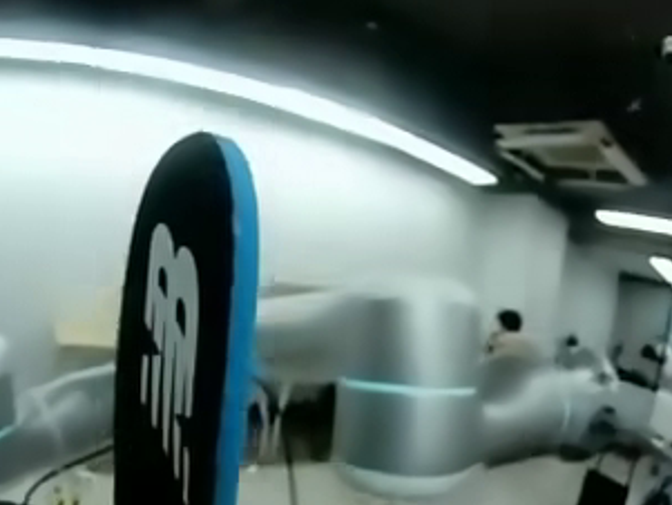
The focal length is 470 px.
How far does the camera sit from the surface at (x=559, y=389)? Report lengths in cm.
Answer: 48.7cm
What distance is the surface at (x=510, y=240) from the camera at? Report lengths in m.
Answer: 4.645m
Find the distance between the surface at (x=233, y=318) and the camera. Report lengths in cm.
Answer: 9.4cm
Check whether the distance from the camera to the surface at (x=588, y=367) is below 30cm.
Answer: Nope
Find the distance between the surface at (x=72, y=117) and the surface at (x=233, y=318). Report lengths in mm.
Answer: 3147mm
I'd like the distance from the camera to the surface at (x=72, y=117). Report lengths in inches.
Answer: 103.8in
